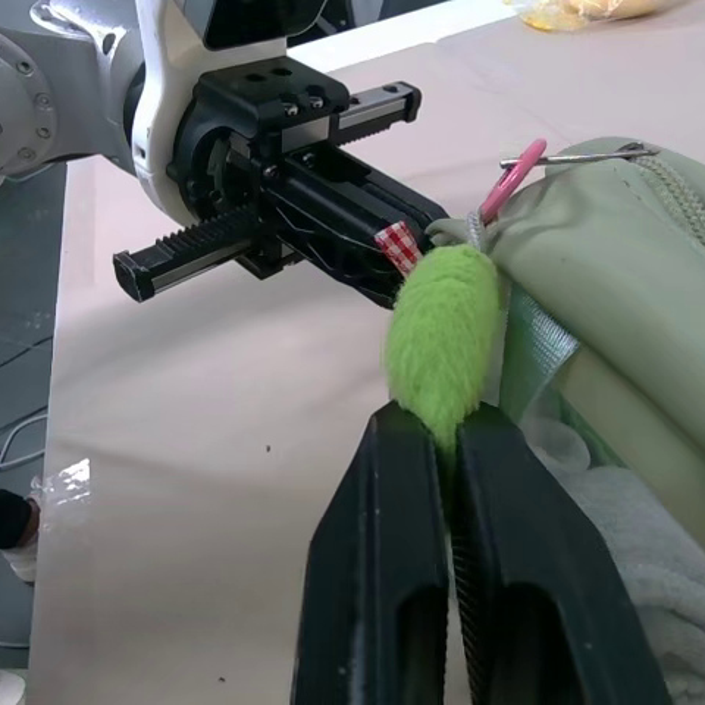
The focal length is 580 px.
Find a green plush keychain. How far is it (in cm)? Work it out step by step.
Position in the image: (444, 337)
Edges: (388, 331), (493, 357)
Size in the image = √((493 − 388)² + (357 − 331)²) = 108 px
Physical size ≈ 1.7 cm
Depth = focal length × physical size ÷ size in the image = 580 × 1.7 ÷ 108 = 9.1 cm
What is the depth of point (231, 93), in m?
0.161
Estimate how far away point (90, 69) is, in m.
0.191
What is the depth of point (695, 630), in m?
0.082
